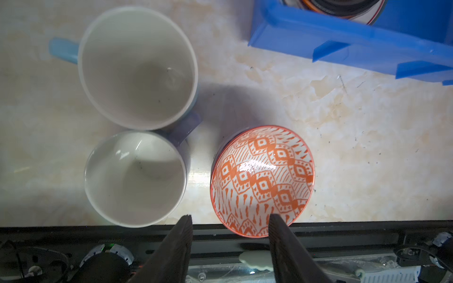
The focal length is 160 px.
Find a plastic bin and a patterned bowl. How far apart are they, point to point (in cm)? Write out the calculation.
Plastic bin: at (404, 47), depth ≈ 15.7 cm
Patterned bowl: at (263, 169), depth ≈ 21.6 cm
Offset across the image ≈ 17.8 cm
Depth offset = 21.6 - 15.7 = 5.9 cm
Distance = √(offset across the image² + depth offset²) = √(17.8² + 5.9²) = 18.8 cm
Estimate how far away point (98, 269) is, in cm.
15.0
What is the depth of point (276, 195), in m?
0.206
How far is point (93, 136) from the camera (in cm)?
21.1
